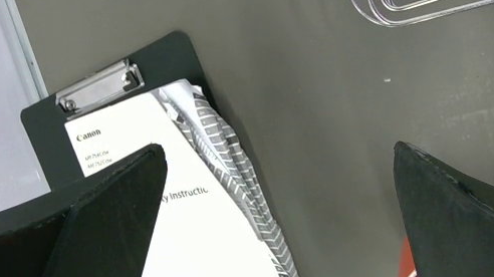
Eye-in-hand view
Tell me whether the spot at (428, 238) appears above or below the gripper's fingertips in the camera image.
Below

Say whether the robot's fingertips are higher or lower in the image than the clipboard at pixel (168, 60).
Lower

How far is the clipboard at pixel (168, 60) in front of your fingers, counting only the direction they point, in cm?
~16.8 centimeters

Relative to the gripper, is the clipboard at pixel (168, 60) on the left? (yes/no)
Yes

